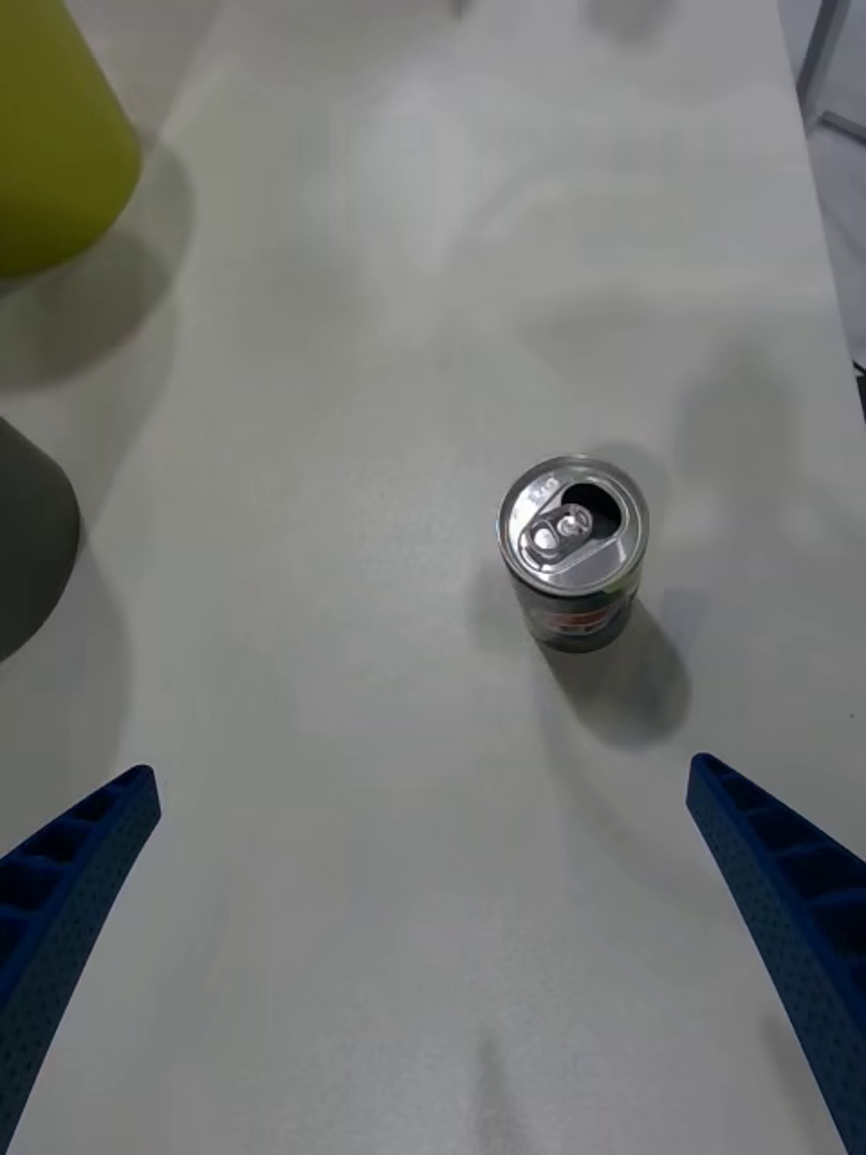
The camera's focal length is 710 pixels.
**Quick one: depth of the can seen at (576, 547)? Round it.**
roughly 25 centimeters

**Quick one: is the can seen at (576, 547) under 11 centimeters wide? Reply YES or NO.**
YES

